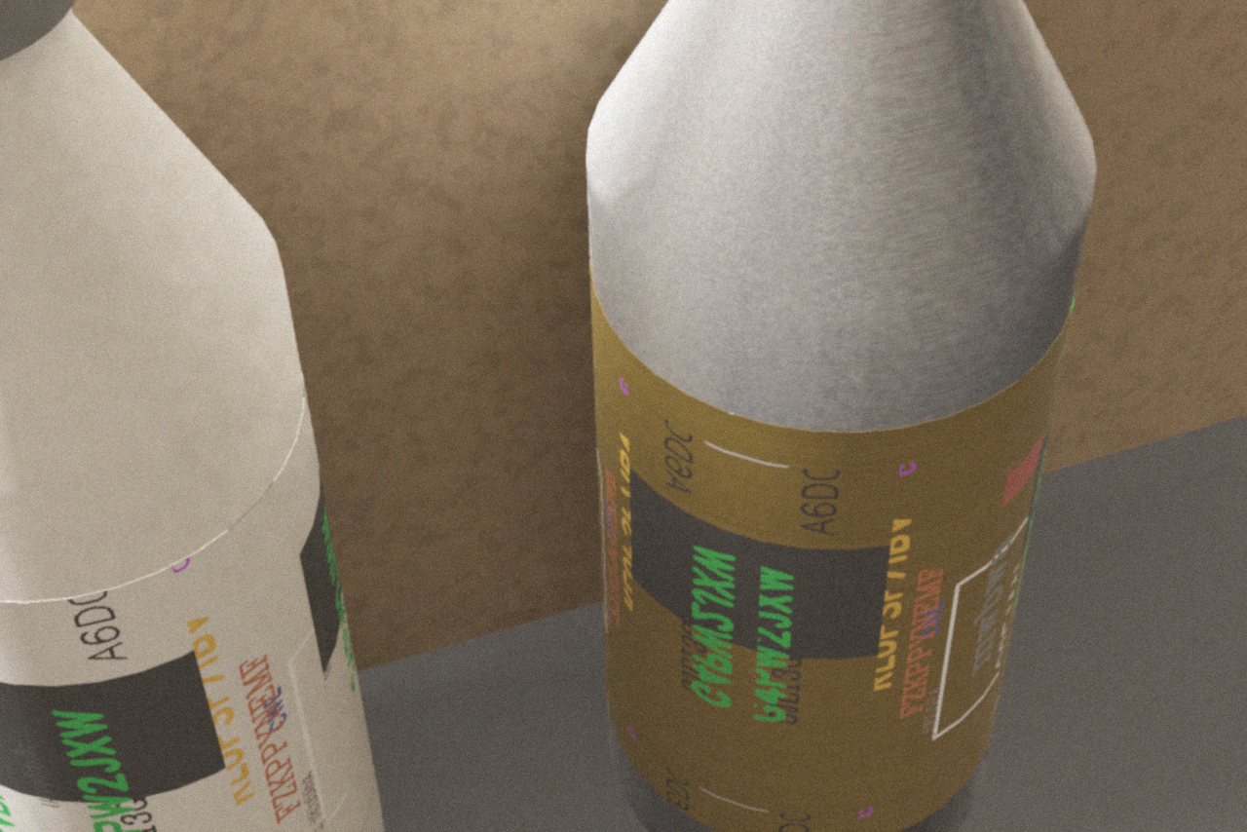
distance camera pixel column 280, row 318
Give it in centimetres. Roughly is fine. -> 26
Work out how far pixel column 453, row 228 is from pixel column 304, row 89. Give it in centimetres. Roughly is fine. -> 4
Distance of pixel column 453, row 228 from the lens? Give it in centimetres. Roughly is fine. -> 32
